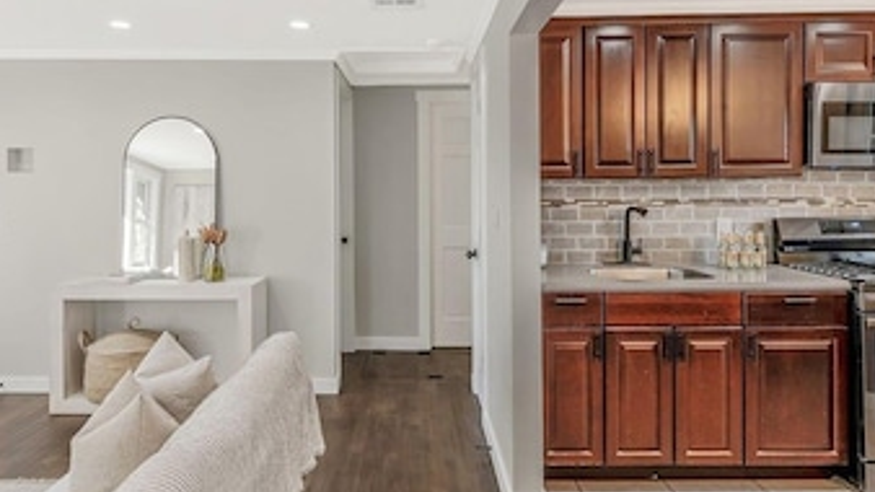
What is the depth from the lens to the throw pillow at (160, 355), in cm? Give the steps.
Opposite edges: (174, 335), (140, 380)
True span across the view ≈ 19.5 cm
Span in pixels = √((174 − 140)² + (380 − 335)²) = 56 px
Focal length ≈ 670 px
Distance from the camera = focal length × true span ÷ span in pixels = 670 × 19.5 ÷ 56 = 233.3 cm
